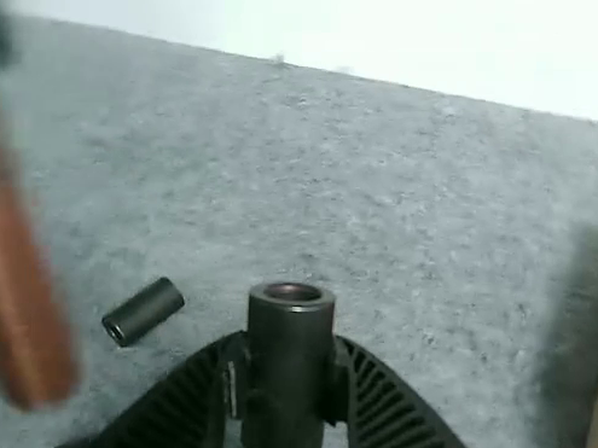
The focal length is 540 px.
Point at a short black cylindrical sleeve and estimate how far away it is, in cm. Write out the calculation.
Pixel: (285, 372)
Opposite edges: (247, 368), (334, 378)
Size in the image = √((334 - 247)² + (378 - 368)²) = 88 px
Actual size ≈ 1.9 cm
Distance from the camera = focal length · actual size / size in the image = 540 · 1.9 / 88 = 11.7 cm
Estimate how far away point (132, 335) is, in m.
0.242
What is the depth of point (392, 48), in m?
0.441
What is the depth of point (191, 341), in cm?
25.0
